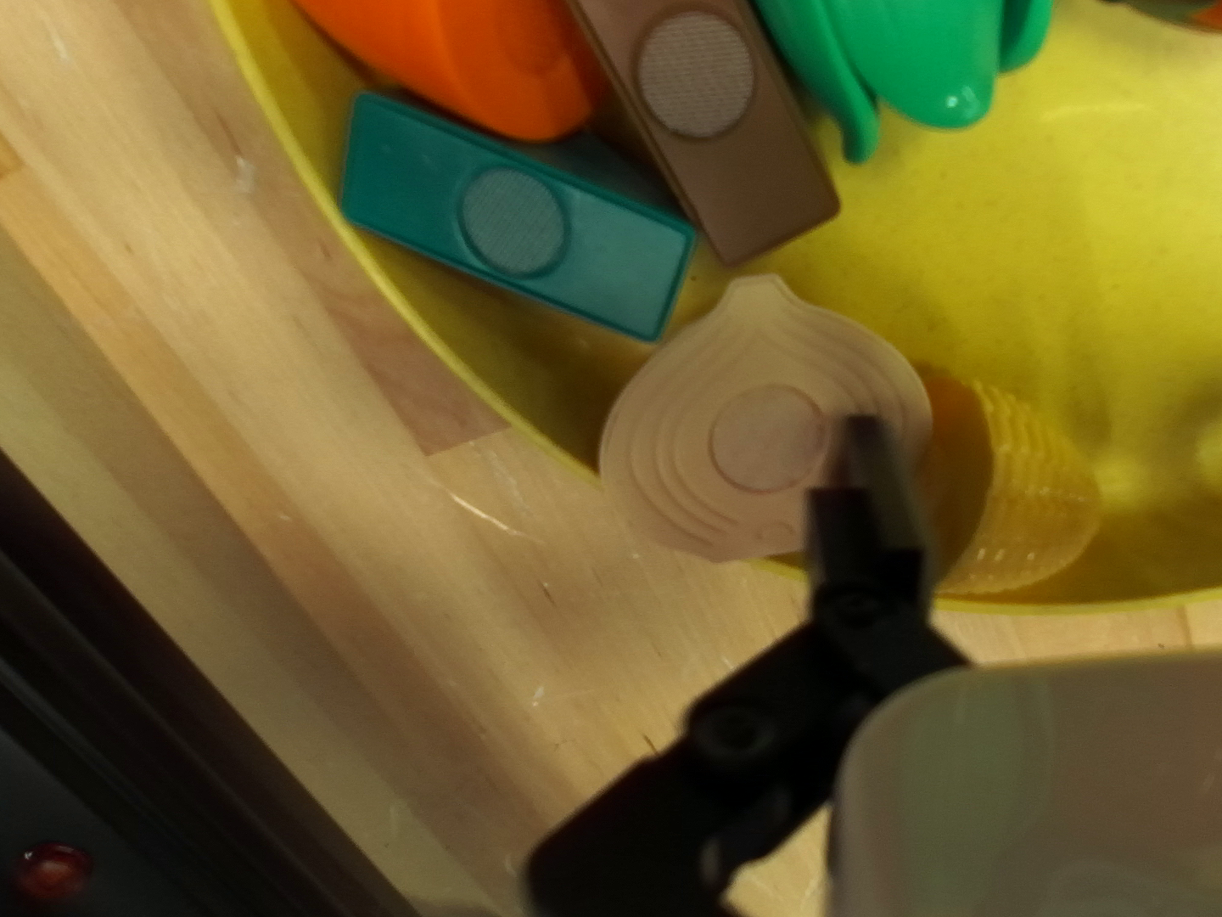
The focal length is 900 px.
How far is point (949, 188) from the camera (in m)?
0.15
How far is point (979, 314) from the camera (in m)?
0.16
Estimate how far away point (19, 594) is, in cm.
17.5
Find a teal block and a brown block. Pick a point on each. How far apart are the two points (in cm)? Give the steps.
Teal block: at (513, 222), depth ≈ 13.1 cm
Brown block: at (706, 127), depth ≈ 12.2 cm
Offset in the image plane ≈ 3.0 cm
Depth offset = 13.1 - 12.2 = 0.9 cm
Distance = √(offset in the image plane² + depth offset²) = √(3.0² + 0.9²) = 3.1 cm
